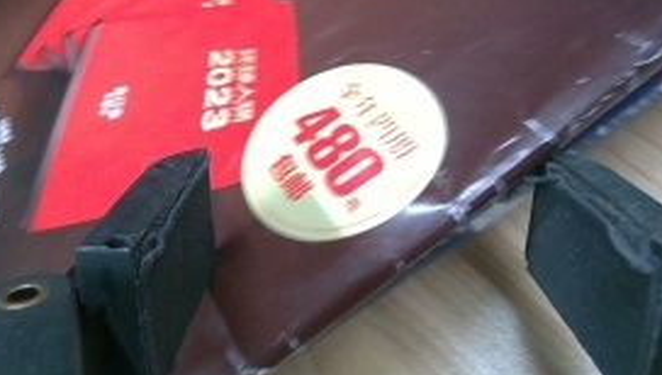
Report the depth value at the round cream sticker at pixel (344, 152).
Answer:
Approximately 11.3 centimetres.
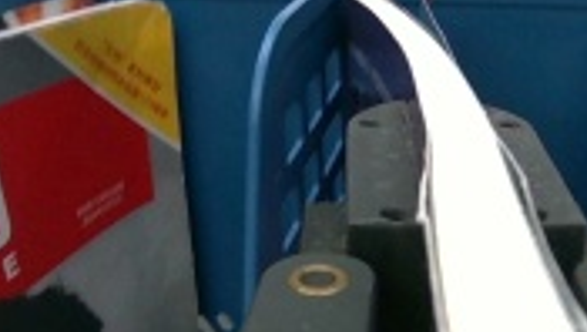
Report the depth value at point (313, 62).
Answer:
Approximately 17.7 centimetres.
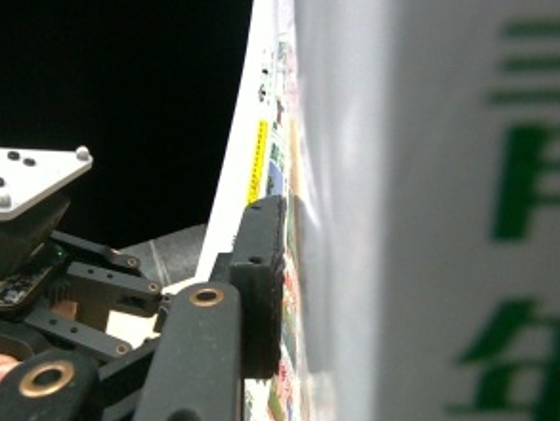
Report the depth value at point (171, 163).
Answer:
Approximately 130.2 centimetres.
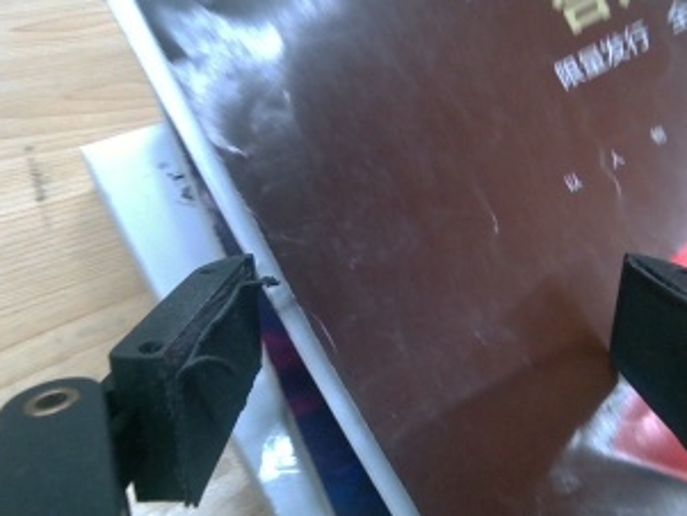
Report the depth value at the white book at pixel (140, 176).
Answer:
Approximately 16.2 centimetres.
